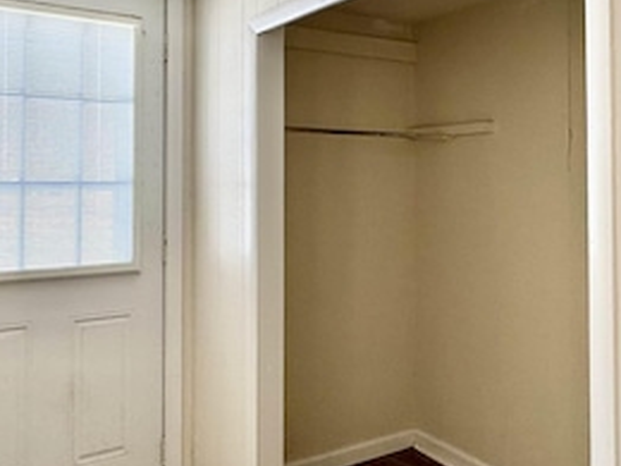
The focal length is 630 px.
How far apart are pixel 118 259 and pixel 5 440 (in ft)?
2.43

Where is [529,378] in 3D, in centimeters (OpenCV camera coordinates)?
(95, 61, 278)

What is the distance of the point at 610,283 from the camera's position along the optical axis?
3.49 ft

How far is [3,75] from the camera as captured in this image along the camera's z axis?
7.56 ft

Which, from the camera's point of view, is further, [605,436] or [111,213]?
[111,213]

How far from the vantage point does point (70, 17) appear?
2.40 m

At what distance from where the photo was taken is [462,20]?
2944 mm

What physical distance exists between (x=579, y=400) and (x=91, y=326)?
1.94m

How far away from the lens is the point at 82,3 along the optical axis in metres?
2.41

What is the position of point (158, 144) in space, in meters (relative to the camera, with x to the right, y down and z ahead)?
(-0.61, -0.38, 2.61)

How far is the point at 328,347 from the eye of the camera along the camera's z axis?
10.3 ft

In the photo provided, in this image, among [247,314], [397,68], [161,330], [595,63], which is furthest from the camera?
[397,68]

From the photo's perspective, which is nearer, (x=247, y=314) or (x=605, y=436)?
(x=605, y=436)

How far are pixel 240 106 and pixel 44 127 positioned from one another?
74 centimetres

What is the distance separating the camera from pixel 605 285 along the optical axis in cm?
107

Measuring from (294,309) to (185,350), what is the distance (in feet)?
1.84

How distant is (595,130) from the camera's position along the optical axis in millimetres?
1058

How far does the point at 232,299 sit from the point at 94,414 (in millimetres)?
738

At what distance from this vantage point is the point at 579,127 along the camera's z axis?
8.05ft

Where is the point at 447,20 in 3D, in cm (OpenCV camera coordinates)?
(69, -107, 302)

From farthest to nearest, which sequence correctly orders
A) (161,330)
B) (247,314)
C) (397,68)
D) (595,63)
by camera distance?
(397,68), (161,330), (247,314), (595,63)

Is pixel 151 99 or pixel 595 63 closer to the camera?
pixel 595 63

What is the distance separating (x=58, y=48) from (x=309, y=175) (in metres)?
1.21
